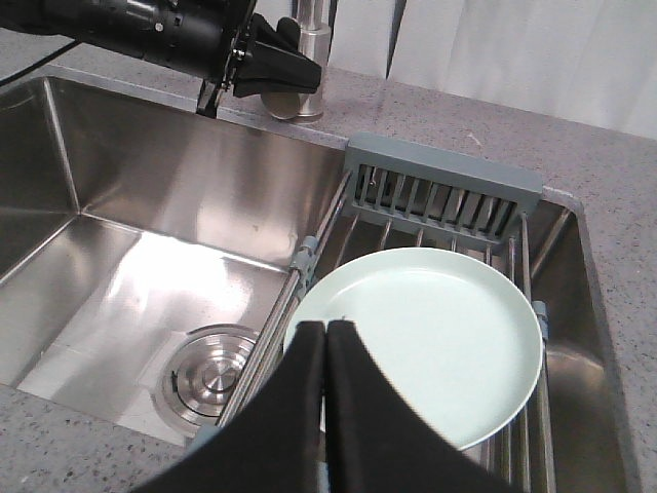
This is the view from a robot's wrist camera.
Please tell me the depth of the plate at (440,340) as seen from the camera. I'd estimate 15.1 inches.
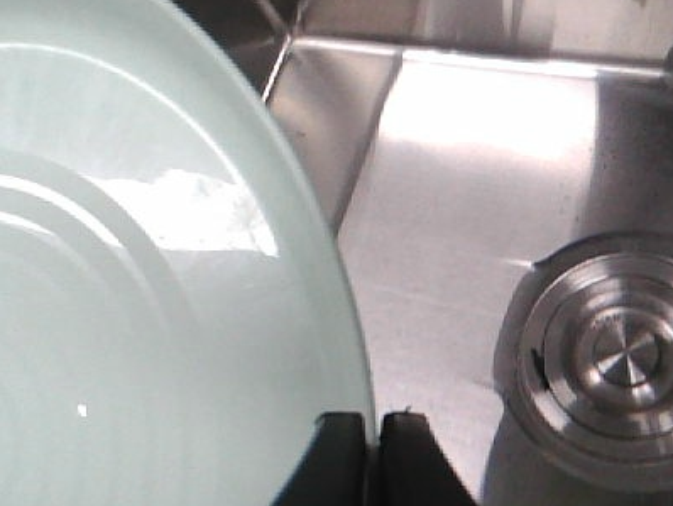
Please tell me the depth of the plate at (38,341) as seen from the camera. I'd estimate 6.6 inches.
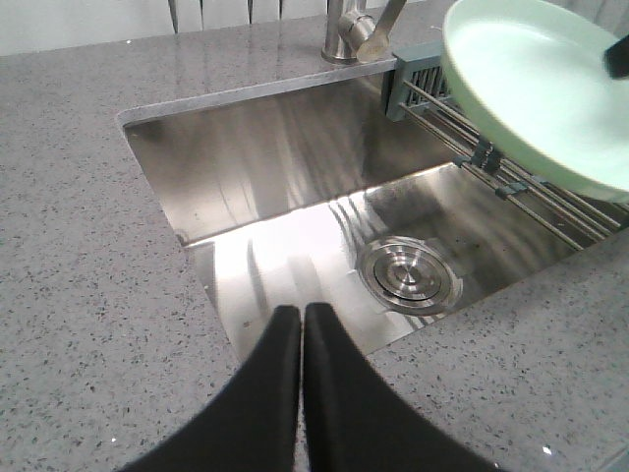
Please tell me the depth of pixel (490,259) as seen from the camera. I'd estimate 26.1 inches.
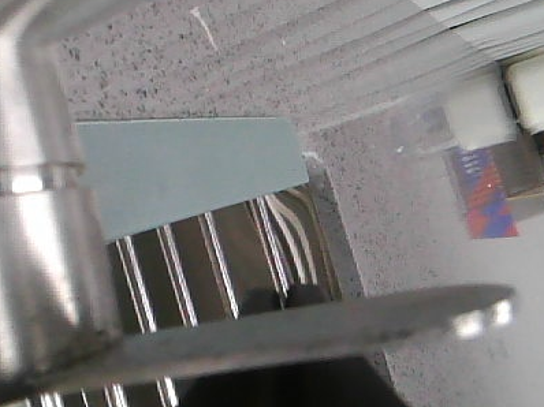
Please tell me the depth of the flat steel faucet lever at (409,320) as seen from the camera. I'd estimate 3.0 inches.
